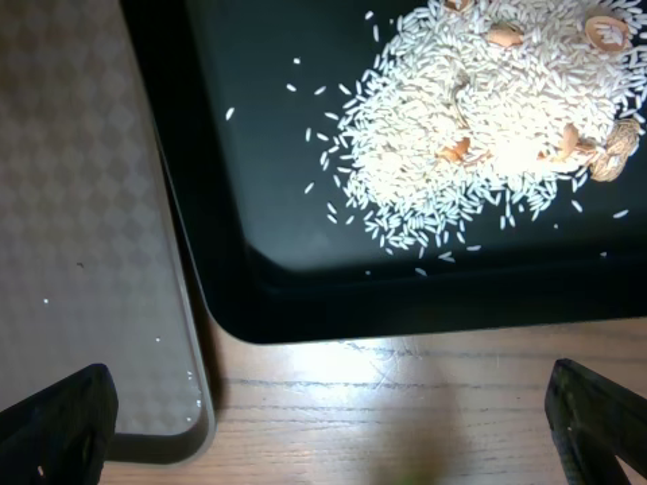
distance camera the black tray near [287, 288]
24.5 cm.
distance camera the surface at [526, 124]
19.1 cm.
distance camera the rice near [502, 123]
19.3 cm.
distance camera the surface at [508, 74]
18.6 cm.
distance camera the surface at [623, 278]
20.3 cm.
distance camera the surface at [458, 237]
21.9 cm.
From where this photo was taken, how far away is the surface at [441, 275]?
22.7 cm.
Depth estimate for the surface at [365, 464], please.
28.1 cm.
